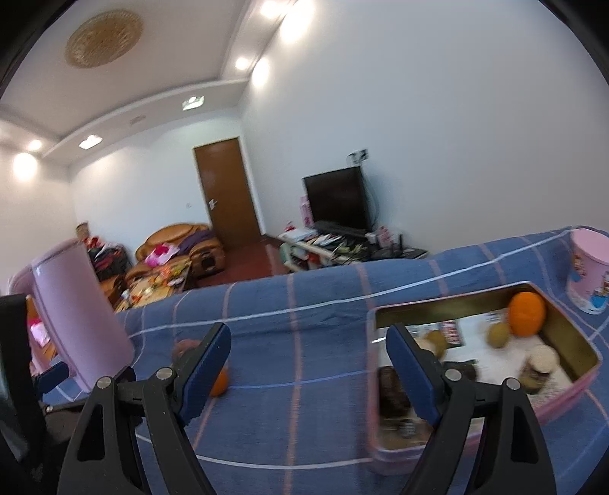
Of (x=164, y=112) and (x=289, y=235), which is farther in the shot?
(x=164, y=112)

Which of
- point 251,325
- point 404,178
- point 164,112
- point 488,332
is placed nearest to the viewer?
point 488,332

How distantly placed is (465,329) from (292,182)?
2.681 meters

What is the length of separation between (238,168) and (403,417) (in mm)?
4542

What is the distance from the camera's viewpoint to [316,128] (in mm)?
1858

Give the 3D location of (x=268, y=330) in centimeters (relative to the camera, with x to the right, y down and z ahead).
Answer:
(-4.5, 8.0, 26.5)

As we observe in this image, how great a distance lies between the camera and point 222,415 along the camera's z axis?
7.16 inches

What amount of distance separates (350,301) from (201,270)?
315.3cm

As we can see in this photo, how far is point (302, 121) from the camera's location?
200.8cm

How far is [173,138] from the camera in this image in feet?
11.024

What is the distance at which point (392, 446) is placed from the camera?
0.404 ft

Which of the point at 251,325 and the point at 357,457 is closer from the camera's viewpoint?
the point at 357,457

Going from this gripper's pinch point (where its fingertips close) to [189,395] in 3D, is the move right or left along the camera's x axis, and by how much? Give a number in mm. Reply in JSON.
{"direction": "left", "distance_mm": 42}

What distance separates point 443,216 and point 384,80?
2.919 feet

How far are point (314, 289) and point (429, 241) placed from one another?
3.989 ft

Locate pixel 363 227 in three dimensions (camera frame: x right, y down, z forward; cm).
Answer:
(38.8, -23.5, 155.6)

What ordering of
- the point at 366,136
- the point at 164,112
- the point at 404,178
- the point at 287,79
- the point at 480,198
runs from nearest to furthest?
the point at 480,198 < the point at 404,178 < the point at 366,136 < the point at 287,79 < the point at 164,112

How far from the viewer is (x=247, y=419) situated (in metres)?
0.177

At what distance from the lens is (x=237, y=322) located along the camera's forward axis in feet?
0.909

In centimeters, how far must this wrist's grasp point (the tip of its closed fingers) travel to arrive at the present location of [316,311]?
13.7

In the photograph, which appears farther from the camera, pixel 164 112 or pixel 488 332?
pixel 164 112

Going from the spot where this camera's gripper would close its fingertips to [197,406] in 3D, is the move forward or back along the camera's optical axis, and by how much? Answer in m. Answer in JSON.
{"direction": "back", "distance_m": 0.062}

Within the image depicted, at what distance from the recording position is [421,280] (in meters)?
0.252

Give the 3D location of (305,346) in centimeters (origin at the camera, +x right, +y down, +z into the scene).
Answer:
(-0.1, 9.3, 24.7)

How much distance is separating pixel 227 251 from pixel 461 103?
13.743 feet

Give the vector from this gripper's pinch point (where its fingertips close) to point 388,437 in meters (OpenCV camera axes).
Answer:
(0.060, 0.095, 0.002)

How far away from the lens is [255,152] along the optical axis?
3489mm
